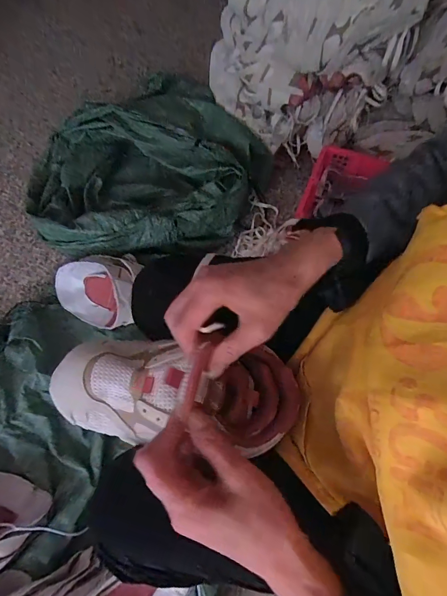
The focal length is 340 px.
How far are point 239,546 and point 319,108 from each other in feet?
2.67

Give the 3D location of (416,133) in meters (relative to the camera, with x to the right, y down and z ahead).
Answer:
(0.450, -0.385, 0.799)

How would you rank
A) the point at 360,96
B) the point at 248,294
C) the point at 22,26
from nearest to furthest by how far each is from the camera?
the point at 248,294 < the point at 360,96 < the point at 22,26

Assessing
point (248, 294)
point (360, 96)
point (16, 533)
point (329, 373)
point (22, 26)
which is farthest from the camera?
point (22, 26)

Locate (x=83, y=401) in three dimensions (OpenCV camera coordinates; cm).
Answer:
(-13.7, 10.2, 33.7)

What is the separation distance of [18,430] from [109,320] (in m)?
0.27

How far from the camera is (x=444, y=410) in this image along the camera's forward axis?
0.20 meters

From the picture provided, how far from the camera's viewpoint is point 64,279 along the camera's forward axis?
0.77 meters

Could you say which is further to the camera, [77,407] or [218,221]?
[218,221]

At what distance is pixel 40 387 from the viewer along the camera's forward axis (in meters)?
0.68

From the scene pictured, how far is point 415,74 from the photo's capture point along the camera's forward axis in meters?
0.68

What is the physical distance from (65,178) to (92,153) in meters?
0.09

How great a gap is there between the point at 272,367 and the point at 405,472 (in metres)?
0.16

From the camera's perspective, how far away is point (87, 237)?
747 mm

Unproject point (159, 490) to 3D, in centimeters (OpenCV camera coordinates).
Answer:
(-4.2, 12.8, 22.9)

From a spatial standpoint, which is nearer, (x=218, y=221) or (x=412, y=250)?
(x=412, y=250)

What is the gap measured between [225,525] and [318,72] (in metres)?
0.76

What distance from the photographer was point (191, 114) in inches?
33.94

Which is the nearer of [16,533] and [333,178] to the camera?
[16,533]

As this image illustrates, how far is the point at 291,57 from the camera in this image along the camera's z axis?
65.7 cm

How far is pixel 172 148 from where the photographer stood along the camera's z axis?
0.86m

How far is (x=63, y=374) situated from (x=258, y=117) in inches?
28.74

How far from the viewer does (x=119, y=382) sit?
0.33m
